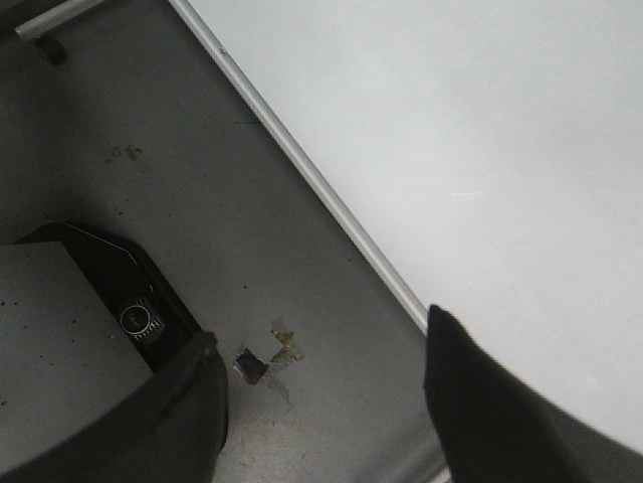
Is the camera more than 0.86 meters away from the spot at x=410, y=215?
No
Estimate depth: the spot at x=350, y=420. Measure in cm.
102.3 centimeters
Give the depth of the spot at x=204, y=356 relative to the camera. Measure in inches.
3.8 inches
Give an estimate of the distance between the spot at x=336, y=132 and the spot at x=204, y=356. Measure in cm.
32.0 centimeters
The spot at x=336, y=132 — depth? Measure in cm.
39.8 centimeters
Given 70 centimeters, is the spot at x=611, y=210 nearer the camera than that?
Yes
